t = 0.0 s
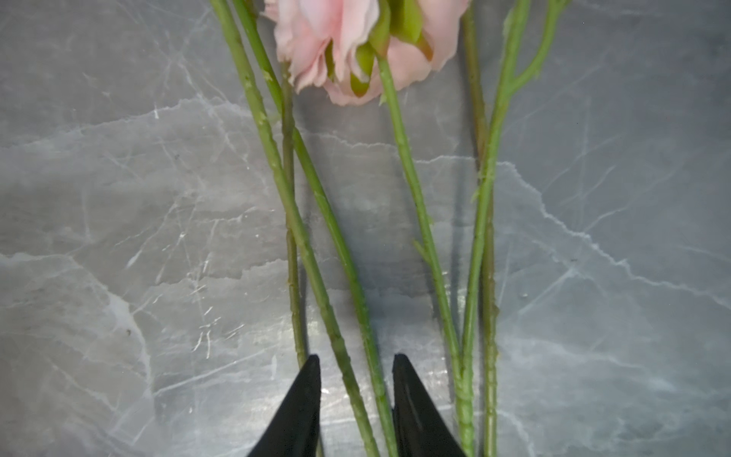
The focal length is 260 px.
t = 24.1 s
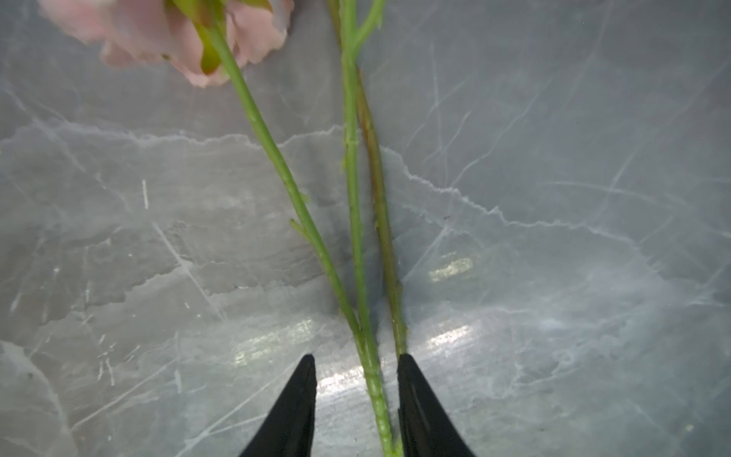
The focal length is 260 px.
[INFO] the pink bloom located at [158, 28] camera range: 3.0 inches
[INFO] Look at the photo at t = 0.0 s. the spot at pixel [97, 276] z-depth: 5.1 inches
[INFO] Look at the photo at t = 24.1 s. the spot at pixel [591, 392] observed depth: 4.4 inches
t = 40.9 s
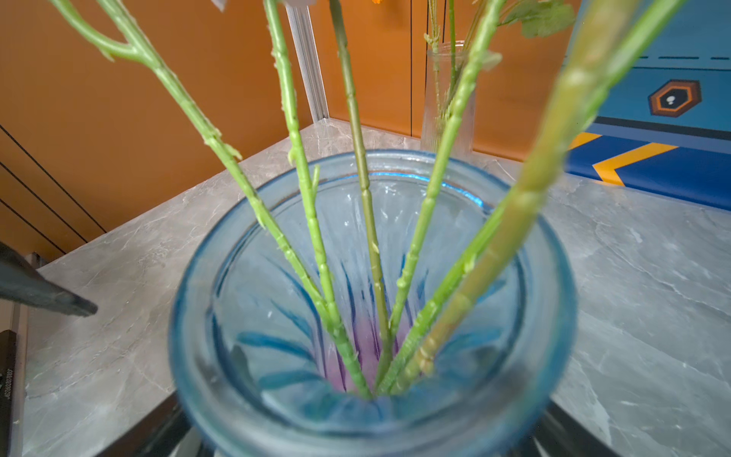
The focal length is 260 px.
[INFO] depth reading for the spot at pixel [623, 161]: 16.0 inches
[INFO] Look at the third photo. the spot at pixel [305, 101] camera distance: 31.7 inches
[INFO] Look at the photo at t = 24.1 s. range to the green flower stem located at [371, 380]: 4.6 inches
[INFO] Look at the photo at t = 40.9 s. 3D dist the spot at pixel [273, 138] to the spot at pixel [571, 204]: 28.5 inches
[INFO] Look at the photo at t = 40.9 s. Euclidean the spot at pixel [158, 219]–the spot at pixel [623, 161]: 32.9 inches
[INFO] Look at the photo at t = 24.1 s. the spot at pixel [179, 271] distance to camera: 4.6 inches
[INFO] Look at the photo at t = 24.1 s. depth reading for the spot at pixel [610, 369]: 4.4 inches
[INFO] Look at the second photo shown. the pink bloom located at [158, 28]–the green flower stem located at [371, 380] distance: 5.6 inches
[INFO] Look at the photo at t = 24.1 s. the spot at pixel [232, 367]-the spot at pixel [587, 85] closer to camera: the spot at pixel [587, 85]
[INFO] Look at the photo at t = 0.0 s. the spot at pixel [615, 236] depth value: 4.3 inches
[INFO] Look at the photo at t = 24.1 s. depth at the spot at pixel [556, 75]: 3.9 inches
